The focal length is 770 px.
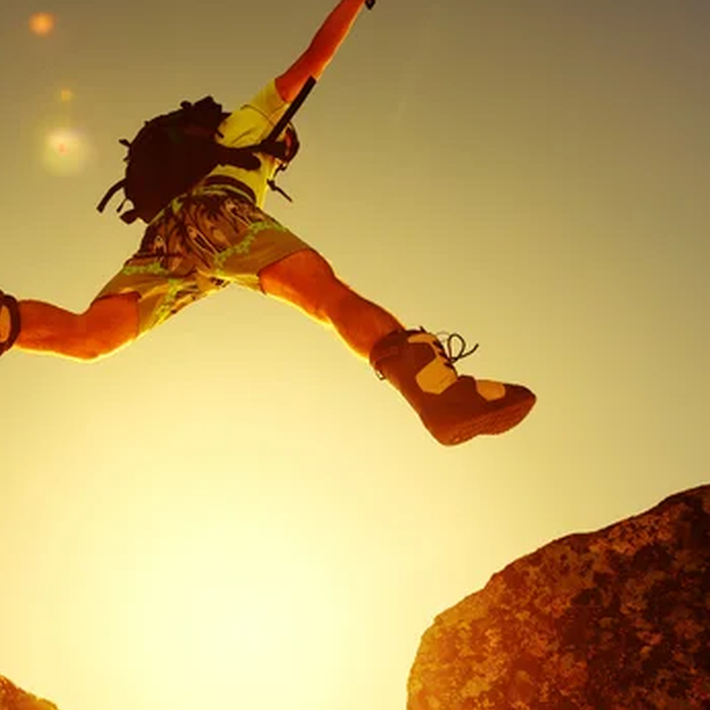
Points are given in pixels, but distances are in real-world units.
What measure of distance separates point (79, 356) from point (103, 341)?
17 centimetres

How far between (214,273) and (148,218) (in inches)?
34.7

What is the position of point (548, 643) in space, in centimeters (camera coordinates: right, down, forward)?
(84, 127, 346)

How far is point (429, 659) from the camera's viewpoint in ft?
12.6

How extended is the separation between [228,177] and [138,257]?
0.81m

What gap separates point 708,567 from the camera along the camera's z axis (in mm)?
3237

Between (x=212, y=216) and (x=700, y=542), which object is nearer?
(x=700, y=542)

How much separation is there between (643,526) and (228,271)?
8.92 feet

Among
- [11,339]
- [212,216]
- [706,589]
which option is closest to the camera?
[706,589]

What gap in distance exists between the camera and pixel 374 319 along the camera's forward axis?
422 centimetres

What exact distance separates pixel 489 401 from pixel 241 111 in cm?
304

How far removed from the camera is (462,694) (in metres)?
3.65

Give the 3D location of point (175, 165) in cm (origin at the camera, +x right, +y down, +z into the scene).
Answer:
(-126, -132, 526)

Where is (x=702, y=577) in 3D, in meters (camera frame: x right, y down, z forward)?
(1.36, 0.89, 3.23)

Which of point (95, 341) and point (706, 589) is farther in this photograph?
point (95, 341)

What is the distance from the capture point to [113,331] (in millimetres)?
4473

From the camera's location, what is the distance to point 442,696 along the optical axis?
3724 mm

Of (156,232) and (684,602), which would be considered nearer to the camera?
(684,602)

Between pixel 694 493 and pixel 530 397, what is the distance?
814 mm

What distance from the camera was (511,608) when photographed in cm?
364

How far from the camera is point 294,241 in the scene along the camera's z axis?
186 inches

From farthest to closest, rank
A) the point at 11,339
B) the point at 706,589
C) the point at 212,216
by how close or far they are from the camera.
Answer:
the point at 212,216, the point at 11,339, the point at 706,589

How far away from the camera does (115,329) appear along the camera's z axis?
14.7 ft
